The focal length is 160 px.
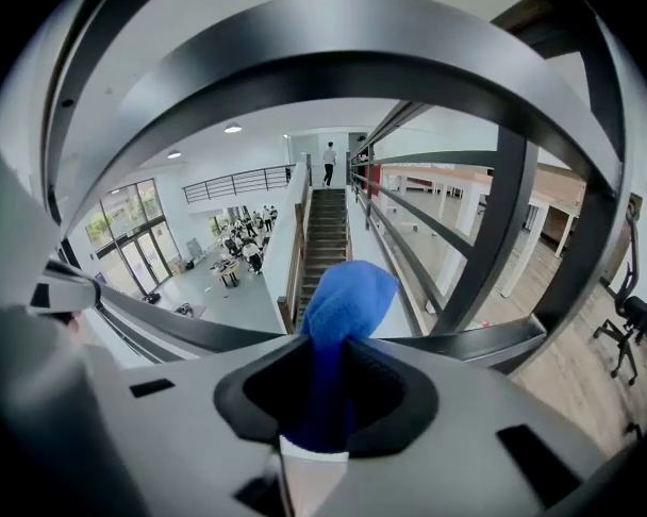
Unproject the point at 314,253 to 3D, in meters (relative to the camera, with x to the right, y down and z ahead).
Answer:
(-0.258, -0.138, 4.566)

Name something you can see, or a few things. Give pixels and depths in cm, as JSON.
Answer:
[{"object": "cloth", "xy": [345, 304], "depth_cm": 9.9}]

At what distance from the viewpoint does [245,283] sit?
17.962ft

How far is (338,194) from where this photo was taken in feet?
17.724

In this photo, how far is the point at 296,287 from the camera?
4068 millimetres

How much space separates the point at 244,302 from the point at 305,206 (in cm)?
364.0

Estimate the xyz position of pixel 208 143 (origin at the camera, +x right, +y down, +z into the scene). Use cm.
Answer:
(-475.2, -469.7, 488.0)

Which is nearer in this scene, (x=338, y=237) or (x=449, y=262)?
(x=449, y=262)

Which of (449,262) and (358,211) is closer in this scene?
(449,262)

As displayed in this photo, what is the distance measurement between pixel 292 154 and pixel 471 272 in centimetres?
805.3

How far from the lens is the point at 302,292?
414.1cm

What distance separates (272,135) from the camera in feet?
16.151

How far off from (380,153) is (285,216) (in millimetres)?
4284

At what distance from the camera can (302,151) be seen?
6429 mm

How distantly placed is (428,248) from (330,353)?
5.998 feet

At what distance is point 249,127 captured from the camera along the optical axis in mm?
4579

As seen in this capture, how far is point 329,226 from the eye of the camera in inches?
192.25
